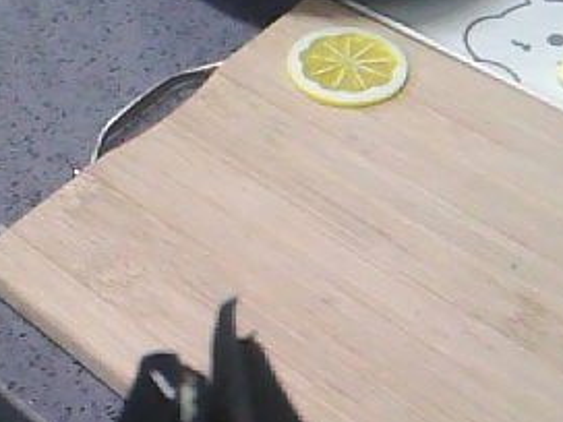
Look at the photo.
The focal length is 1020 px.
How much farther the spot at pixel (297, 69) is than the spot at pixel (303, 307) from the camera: 8.9 cm.
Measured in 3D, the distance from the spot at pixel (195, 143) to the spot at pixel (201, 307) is 9.0 cm.
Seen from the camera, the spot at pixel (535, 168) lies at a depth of 46.1 cm.
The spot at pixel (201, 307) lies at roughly 40.1 cm from the camera.
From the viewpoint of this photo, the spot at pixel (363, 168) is 45.6 cm away.
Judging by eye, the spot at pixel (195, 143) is 45.9 cm from the camera.
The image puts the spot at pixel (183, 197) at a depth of 43.7 cm.
